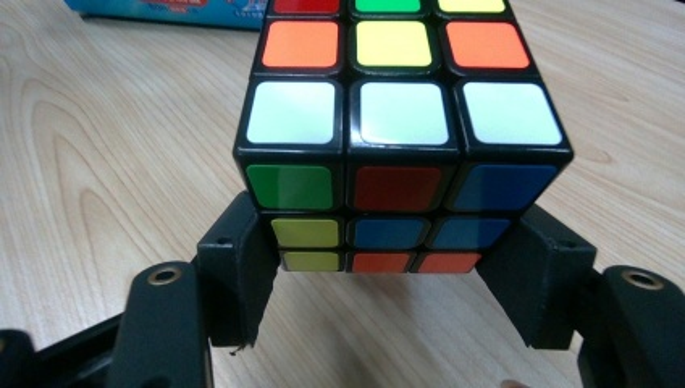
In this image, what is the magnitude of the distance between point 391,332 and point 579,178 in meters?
0.129

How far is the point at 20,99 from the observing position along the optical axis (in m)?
0.211

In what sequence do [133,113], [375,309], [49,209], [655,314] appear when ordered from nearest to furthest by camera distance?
[655,314], [375,309], [49,209], [133,113]

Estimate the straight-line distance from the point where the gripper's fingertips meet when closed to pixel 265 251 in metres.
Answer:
0.043

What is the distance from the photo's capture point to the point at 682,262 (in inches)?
5.93

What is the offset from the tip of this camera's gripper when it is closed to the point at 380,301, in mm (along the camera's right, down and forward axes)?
(6, 36, 25)

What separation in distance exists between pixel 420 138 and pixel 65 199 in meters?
0.182

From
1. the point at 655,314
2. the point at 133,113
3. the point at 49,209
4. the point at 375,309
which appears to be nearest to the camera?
the point at 655,314

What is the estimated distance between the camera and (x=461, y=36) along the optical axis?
0.062 m

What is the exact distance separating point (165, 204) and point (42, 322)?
0.203ft

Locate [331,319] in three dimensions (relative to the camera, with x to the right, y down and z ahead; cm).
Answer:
(-0.4, 4.7, 13.3)

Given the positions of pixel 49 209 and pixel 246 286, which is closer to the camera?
pixel 246 286

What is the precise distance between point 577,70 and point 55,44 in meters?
0.371

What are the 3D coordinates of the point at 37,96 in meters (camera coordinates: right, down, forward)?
(-0.185, -0.059, 0.213)

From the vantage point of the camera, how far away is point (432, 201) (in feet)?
0.205

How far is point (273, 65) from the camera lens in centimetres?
6.1

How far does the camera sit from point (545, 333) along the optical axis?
0.229ft

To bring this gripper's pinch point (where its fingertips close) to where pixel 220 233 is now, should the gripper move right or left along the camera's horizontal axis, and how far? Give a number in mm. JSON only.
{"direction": "left", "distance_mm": 32}

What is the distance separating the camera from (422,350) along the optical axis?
0.126 m

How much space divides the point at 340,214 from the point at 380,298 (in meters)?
0.082

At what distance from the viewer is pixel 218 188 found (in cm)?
17.1

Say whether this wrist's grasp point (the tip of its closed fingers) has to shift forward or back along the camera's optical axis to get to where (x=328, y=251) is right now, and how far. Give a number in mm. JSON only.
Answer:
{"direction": "back", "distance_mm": 32}

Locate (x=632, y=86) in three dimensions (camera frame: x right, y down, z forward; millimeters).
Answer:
(193, -71, 232)

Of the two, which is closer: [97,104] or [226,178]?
[226,178]

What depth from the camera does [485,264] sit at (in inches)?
3.38

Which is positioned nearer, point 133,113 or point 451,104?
point 451,104
